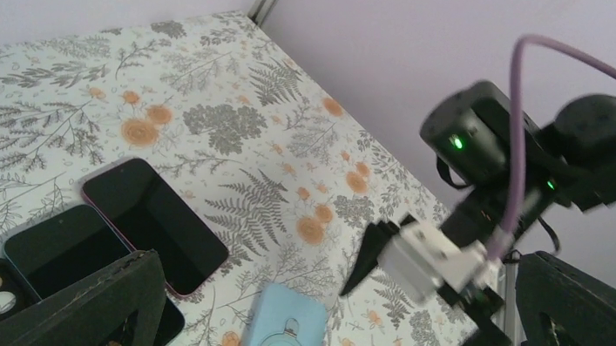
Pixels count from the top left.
Operator: How wide is the phone seen at [159, 224] from the gripper's point of view in m? Digits only.
Robot: 0.066
Operator: What's the depth of the light blue case seen at [289, 320] in this frame in m? Digits only.
Robot: 0.383
Operator: What's the overall length of the phone seen at [159, 224] in m? Digits only.
Robot: 0.147
